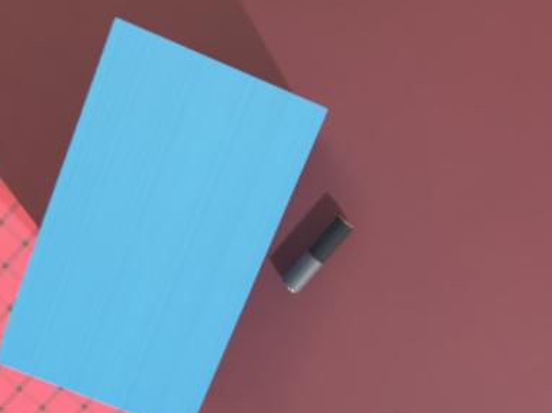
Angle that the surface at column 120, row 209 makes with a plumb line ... 90 deg
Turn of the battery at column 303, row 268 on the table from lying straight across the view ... 50 deg
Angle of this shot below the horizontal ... 82 deg
